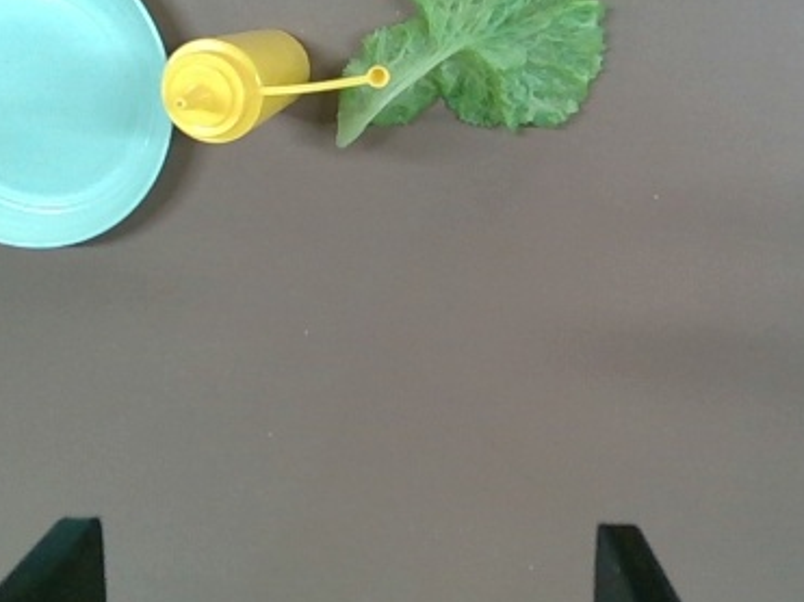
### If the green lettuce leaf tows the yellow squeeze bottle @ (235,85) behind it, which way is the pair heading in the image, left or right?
right

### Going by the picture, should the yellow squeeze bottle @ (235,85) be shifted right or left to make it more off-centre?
left

